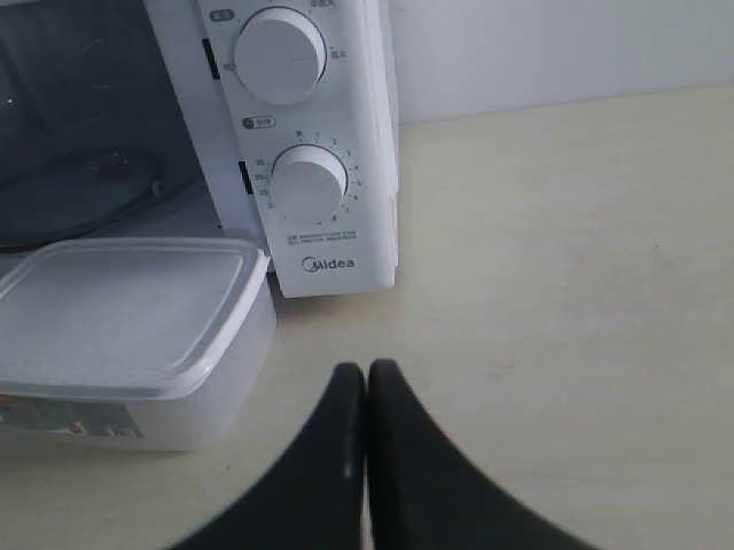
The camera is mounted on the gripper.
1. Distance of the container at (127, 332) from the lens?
The container at (127, 332) sits about 12.6 in away.
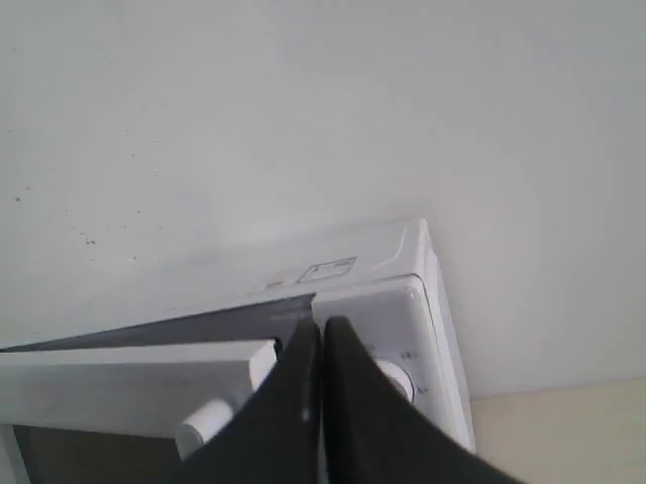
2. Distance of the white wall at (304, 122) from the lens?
The white wall at (304, 122) sits about 24.8 in away.
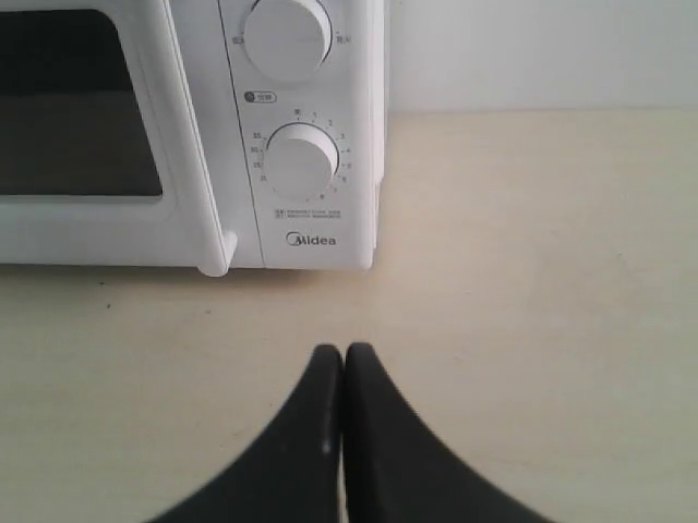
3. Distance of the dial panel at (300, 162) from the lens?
The dial panel at (300, 162) sits about 12.5 in away.
